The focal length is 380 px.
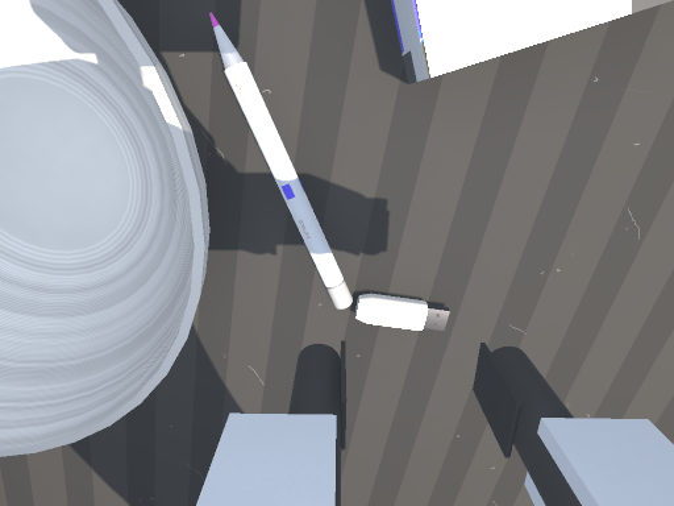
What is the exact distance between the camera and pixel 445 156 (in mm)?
171

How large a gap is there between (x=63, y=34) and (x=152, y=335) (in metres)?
0.12

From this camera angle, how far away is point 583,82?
160 mm

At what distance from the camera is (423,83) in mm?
160

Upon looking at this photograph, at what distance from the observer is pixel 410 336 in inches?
8.06

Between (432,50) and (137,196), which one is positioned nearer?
(432,50)

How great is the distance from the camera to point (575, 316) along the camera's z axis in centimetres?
20.1

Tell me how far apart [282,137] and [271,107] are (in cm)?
1.3

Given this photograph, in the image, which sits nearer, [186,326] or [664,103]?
[186,326]

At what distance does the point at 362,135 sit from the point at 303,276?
2.90 inches

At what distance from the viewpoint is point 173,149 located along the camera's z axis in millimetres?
145

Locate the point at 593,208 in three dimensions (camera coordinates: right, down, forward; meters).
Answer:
(0.121, -0.021, 0.180)

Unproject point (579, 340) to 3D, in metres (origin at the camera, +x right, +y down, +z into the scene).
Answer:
(0.132, 0.047, 0.206)

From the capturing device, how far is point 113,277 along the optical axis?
17.9cm

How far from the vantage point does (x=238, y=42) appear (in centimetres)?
15.4

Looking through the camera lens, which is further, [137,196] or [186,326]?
[137,196]

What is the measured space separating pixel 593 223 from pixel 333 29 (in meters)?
0.15
